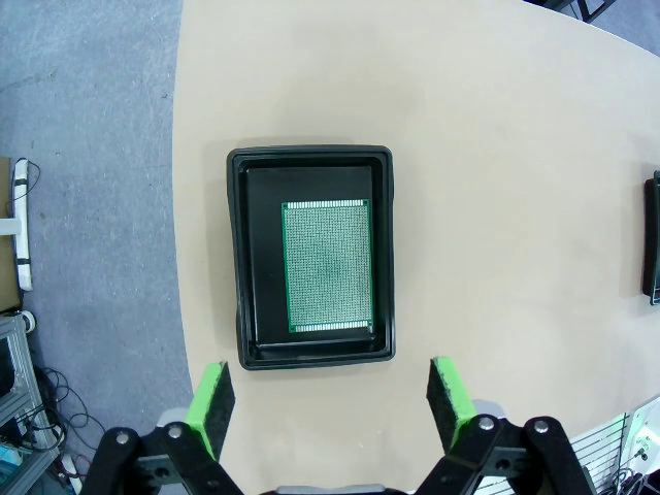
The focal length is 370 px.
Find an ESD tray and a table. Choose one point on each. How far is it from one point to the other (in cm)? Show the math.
ESD tray: pixel (236, 258), depth ≈ 29.9 cm
Table: pixel (496, 206), depth ≈ 35.9 cm
Offset in the image plane ≈ 25.5 cm
Depth offset = 35.9 − 29.9 = 6.0 cm
Distance = √(offset in the image plane² + depth offset²) = √(25.5² + 6.0²) = 26.2 cm
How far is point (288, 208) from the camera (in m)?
0.33
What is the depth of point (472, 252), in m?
0.36
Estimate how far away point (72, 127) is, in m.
1.05
